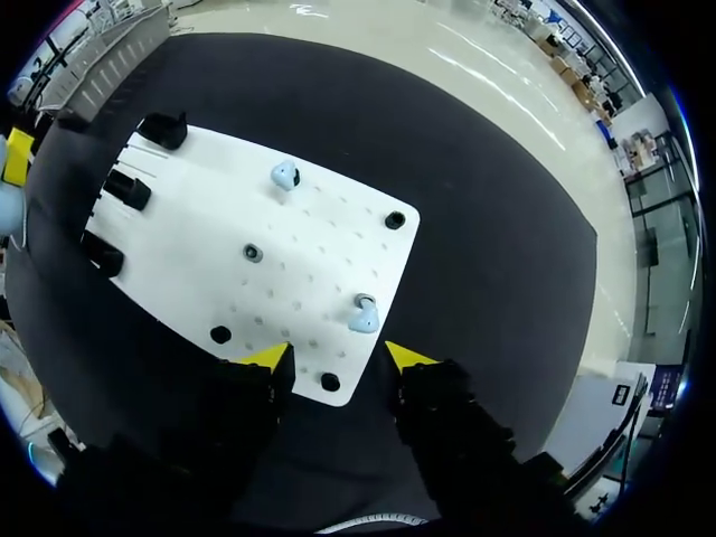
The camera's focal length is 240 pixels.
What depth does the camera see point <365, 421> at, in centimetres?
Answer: 15.2 centimetres
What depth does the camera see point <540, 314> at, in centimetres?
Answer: 18.9 centimetres
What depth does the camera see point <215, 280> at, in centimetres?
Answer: 14.8 centimetres
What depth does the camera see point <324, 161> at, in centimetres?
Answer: 17.4 centimetres
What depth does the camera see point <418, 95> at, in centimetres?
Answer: 20.1 centimetres
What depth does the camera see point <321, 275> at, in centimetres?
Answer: 15.9 centimetres
